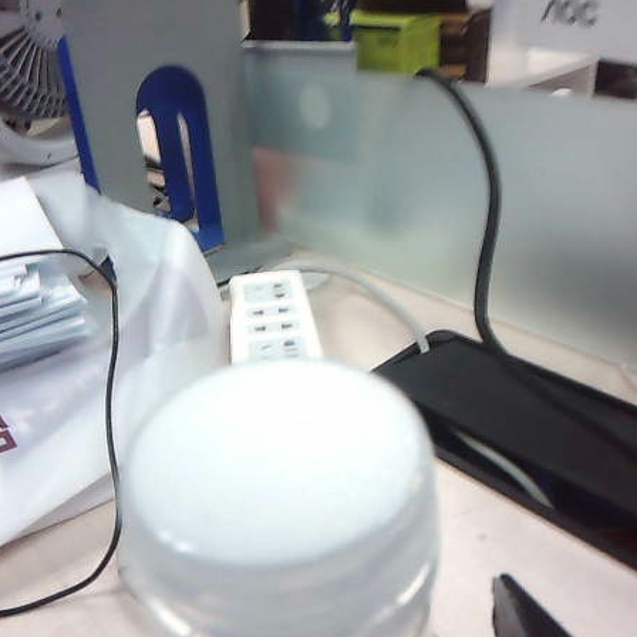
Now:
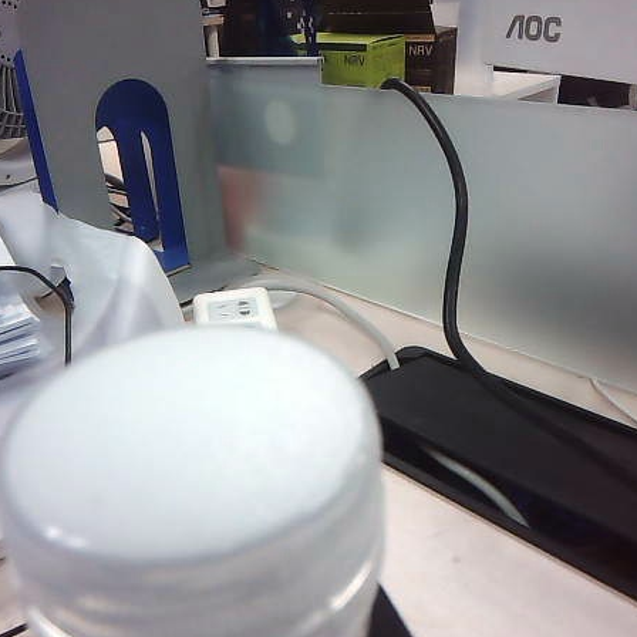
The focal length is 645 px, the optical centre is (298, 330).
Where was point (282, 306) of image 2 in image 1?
[315, 287]
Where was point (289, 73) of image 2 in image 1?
[324, 60]
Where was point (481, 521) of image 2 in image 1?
[506, 501]
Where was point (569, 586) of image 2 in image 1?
[589, 565]
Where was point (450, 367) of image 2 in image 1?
[479, 351]
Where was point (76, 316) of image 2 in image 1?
[120, 296]
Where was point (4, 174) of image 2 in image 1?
[46, 153]
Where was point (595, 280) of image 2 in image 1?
[625, 270]
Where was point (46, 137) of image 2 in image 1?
[89, 124]
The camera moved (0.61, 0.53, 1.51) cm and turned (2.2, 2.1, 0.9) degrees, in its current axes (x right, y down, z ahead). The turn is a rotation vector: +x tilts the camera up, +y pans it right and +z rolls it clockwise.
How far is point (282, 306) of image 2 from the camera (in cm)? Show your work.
Same point in image 1: (315, 287)
Lens distortion: small
With the camera's turn undone = (315, 287) rotated by (-2.2, -2.1, -0.9) degrees = (291, 312)
Disparity in x = 291 - 282 = 9 px, too small to triangulate
Estimated depth ≈ 52.7 cm
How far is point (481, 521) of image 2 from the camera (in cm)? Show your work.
Same point in image 1: (506, 501)
Lens distortion: small
With the camera's turn undone = (506, 501) rotated by (-2.2, -2.1, -0.9) degrees = (485, 523)
Disparity in x = 485 - 481 = 4 px, too small to triangulate
Estimated depth ≈ 31.5 cm
